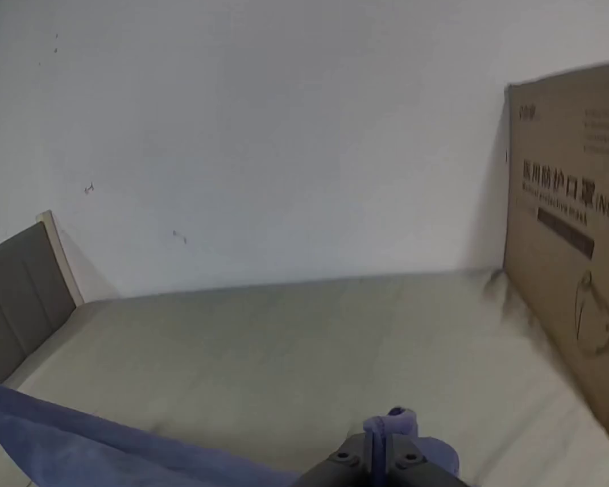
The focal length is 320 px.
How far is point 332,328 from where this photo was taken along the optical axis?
2.097 feet

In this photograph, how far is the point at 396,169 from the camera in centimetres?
76.9

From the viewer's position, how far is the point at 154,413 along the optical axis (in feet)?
1.582

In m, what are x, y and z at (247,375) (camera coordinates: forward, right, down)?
(0.541, -0.108, 0.229)

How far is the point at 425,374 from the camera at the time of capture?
0.460m

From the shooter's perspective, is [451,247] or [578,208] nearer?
[578,208]

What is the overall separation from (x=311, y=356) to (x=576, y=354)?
18.45 inches

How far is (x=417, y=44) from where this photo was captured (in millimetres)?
656

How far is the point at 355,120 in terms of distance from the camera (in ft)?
2.468

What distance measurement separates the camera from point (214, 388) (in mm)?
524

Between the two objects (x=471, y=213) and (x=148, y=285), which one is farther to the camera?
(x=148, y=285)

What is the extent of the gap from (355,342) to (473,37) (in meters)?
0.752

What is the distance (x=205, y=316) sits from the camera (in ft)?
2.629

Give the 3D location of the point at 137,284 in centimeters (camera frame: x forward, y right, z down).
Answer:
(105.4, -58.8, 11.7)

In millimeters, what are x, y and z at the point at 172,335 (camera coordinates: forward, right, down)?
(729, -326, 206)

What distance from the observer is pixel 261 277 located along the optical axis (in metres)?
0.941

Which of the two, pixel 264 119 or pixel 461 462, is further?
pixel 264 119

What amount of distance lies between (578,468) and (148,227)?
3.786 feet

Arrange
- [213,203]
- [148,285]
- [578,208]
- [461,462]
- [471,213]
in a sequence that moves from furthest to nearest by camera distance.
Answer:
[148,285]
[213,203]
[471,213]
[578,208]
[461,462]

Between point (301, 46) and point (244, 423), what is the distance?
0.799m

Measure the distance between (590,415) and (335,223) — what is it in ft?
2.320

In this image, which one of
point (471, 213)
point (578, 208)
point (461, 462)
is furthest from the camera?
point (471, 213)

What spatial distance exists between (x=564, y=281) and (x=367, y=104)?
22.76 inches
